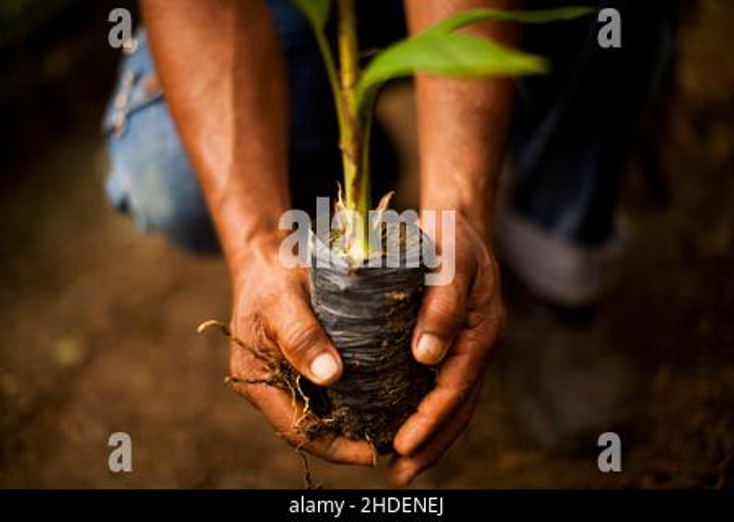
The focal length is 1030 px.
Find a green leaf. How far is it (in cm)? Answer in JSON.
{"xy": [459, 51], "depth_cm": 69.2}
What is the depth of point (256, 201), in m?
0.98
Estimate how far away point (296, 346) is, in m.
0.87
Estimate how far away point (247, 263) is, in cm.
94.9
